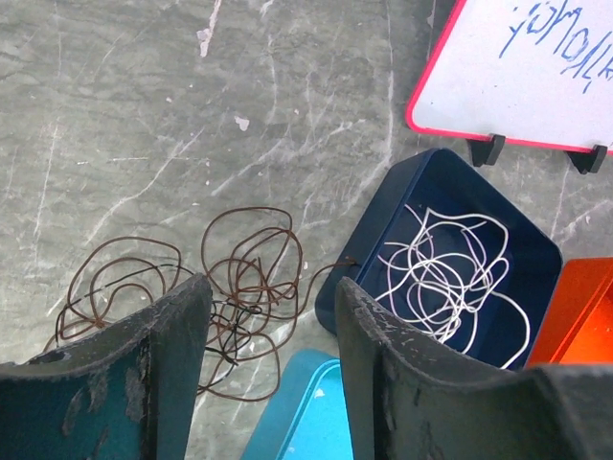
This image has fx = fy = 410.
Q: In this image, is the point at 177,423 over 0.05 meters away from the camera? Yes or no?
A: yes
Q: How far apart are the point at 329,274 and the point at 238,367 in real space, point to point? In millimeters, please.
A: 111 millimeters
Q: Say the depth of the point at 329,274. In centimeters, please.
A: 37.1 centimeters
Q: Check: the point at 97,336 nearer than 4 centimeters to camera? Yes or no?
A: no
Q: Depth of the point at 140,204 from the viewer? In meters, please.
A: 0.318 meters
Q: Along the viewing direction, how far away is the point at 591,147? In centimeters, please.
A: 48.0 centimeters
